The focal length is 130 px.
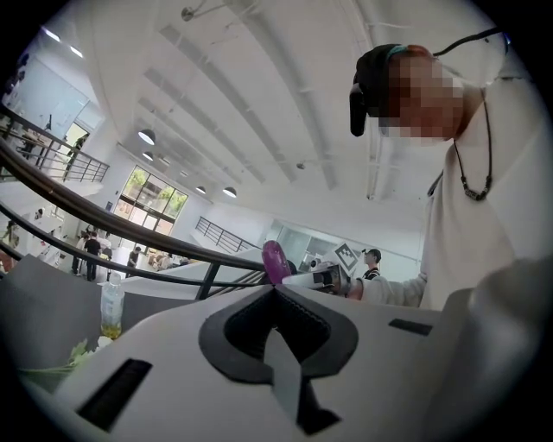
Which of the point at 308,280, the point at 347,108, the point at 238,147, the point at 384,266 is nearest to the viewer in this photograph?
the point at 308,280

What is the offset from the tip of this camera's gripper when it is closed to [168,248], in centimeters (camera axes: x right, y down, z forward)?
(-55.6, 8.6, 44.9)

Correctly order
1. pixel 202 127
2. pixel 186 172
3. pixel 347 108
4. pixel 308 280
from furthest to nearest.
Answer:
pixel 186 172 > pixel 202 127 > pixel 347 108 > pixel 308 280

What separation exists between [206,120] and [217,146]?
3.426 feet

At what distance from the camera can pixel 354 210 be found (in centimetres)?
333.8

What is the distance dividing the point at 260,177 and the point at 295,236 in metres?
2.948

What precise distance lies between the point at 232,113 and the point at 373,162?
3.478 m

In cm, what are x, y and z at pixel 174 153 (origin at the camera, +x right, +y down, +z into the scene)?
(-453.1, -311.3, 471.6)

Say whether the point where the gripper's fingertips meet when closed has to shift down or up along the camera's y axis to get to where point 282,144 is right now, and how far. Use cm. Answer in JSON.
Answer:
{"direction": "up", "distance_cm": 216.6}

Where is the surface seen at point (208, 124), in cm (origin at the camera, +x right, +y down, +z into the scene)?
(-201.1, -296.2, 321.5)

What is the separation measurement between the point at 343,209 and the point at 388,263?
187.9 cm

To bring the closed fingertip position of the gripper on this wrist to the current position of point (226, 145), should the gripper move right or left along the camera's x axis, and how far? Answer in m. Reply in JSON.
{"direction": "left", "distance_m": 1.597}

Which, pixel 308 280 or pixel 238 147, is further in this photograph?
pixel 238 147

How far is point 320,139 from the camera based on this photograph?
251.8 cm

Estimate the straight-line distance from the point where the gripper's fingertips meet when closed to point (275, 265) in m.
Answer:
0.139

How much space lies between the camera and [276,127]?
280.4cm

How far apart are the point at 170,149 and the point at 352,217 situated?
756.9 cm

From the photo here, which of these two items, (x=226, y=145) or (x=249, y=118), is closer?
(x=249, y=118)

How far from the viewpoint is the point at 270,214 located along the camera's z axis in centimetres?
493.0

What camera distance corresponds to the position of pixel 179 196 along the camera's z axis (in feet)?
20.281

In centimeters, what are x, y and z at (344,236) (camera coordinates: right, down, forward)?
(189.2, 40.2, 329.1)

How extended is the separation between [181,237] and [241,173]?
4757mm

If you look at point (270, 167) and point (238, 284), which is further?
point (270, 167)

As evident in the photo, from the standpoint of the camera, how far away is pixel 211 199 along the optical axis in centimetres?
691.6

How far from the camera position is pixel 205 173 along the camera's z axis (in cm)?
602.3

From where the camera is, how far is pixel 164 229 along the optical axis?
6.014 meters

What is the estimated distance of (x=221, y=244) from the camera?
5.613 m
